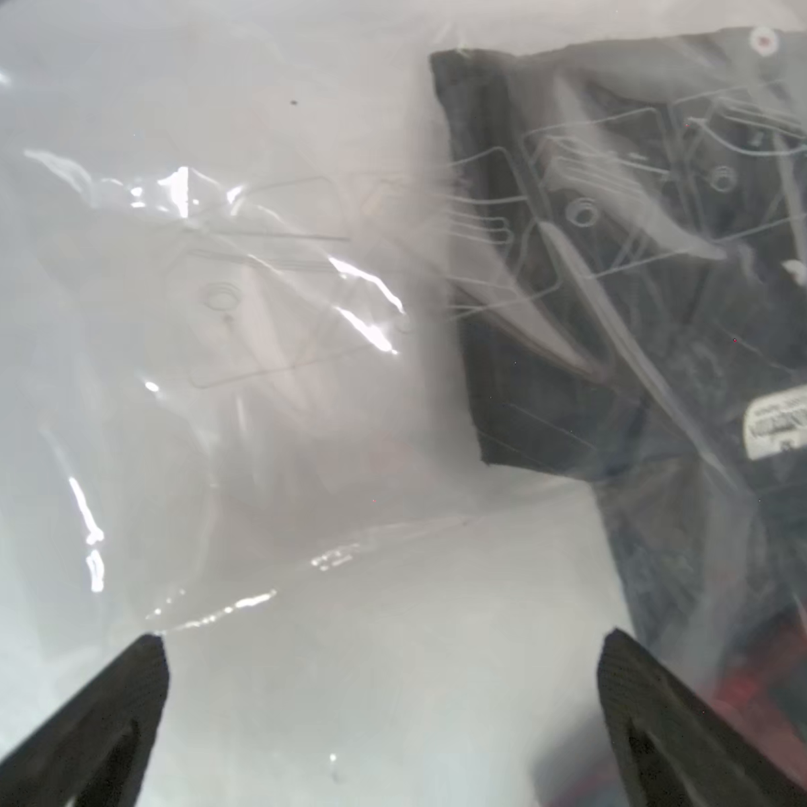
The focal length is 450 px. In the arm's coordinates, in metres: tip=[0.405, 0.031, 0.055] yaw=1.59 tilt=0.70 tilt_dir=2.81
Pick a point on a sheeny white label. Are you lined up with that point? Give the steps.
Sheeny white label: pixel (782, 415)
Spot straight below the gripper: (339, 602)
Gap right in the image ≈ 0.151 m
Gap up in the image ≈ 0.053 m
Image right, in the arm's axes = (cos(yaw), sin(yaw)) = (cos(1.59), sin(1.59)) = (-0.019, 1.000)
Image up, in the arm's axes = (-sin(yaw), cos(yaw)) = (-1.000, -0.019)
Move = gap right · image right + gap up · image up = 0.151 · (-0.019, 1.000) + 0.053 · (-1.000, -0.019) = (-0.056, 0.150) m
New position = tip + move = (0.405, 0.031) + (-0.056, 0.150) = (0.349, 0.181) m
Distance to move = √((-0.056)² + 0.150²) = 0.160 m
Lined up (within 0.02 m)? 0.160 ≥ 0.02, so no
